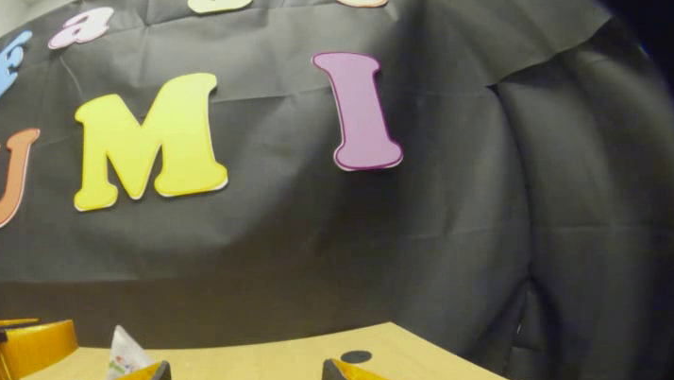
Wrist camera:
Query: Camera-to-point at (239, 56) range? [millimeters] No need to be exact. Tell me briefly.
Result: I'd say 648 mm.
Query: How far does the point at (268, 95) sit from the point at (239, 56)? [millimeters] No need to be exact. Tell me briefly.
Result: My estimate is 162 mm.
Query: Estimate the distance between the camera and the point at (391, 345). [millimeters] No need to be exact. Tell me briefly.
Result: I'd estimate 468 mm.
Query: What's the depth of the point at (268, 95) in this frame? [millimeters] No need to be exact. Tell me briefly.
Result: Close to 618 mm.
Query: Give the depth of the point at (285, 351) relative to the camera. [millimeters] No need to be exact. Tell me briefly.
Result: The point at (285, 351) sits about 467 mm away.
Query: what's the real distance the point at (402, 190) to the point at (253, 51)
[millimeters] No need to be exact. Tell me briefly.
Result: They're about 500 mm apart.
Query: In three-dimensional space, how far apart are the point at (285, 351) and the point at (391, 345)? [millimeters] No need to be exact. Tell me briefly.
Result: Somewhere around 192 mm.
